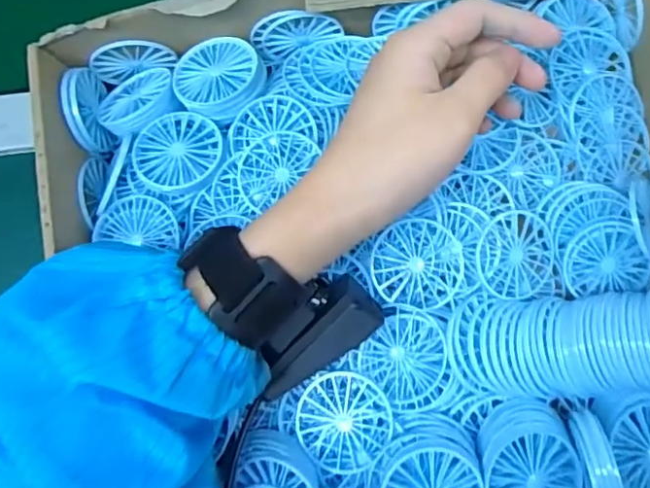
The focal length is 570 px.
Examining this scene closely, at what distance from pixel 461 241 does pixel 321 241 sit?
0.111 m

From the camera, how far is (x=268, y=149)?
0.334m

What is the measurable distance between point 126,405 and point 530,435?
0.623 feet

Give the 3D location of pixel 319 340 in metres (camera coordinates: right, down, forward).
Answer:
(-0.001, 0.045, 0.281)

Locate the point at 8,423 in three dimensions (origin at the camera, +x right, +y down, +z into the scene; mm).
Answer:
(-113, 64, 229)

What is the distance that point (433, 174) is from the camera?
23.8cm

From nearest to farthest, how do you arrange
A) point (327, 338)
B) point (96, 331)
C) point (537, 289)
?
point (96, 331), point (327, 338), point (537, 289)

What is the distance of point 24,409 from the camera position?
0.738 ft

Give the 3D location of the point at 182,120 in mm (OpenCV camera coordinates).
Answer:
(-83, -75, 350)

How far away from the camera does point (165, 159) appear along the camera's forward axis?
1.117 ft

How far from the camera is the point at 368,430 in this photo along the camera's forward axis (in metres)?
0.306

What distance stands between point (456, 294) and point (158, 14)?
0.227 meters

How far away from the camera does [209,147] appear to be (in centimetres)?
34.7

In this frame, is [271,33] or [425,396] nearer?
[425,396]

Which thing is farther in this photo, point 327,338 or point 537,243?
point 537,243

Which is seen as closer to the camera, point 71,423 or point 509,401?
point 71,423

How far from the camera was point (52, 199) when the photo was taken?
0.316m

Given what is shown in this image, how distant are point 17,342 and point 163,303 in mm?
52

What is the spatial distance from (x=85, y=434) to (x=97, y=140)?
189 mm

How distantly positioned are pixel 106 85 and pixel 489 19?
0.245 m

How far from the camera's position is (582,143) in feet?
1.071

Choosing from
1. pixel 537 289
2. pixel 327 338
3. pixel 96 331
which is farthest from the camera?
pixel 537 289

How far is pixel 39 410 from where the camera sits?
223 millimetres
